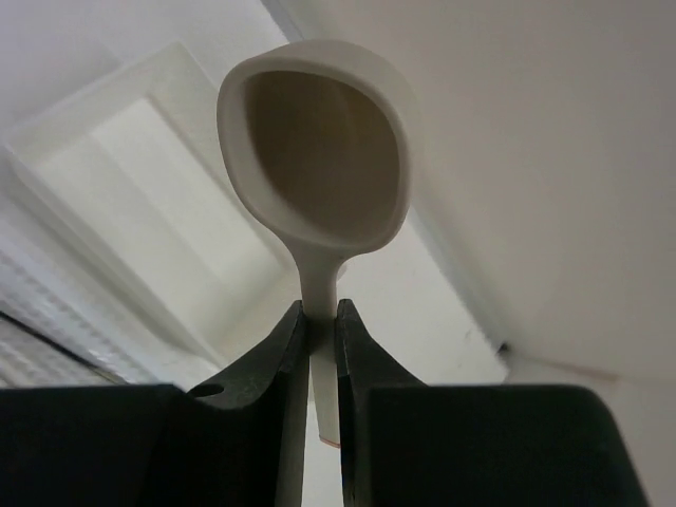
<question>What depth would a depth sensor at the camera report for pixel [503, 17] in centimeters? Number only.</question>
<answer>29.9</answer>
<question>What depth would a depth sensor at the camera report for pixel [414, 133] in centimeters? Number only.</question>
<answer>9.4</answer>
<question>What depth would a depth sensor at the camera report for the beige spoon at [318, 148] in centimeters? Number only.</question>
<answer>11.0</answer>
<question>What depth would a depth sensor at the camera report for pixel [265, 319] in centimeters? Number only.</question>
<answer>38.9</answer>
<question>What depth would a depth sensor at the camera report for pixel [61, 246] in centimeters? Number only.</question>
<answer>30.1</answer>
<question>What depth would a depth sensor at the camera report for pixel [224, 382] in centimeters? Number only.</question>
<answer>7.8</answer>
<question>For this image, determine the depth of pixel [428, 136]. Answer in centimeters. Number only.</question>
<answer>42.7</answer>
<question>distance camera pixel [292, 22]
Answer in centimeters. Number only.</question>
<answer>42.2</answer>
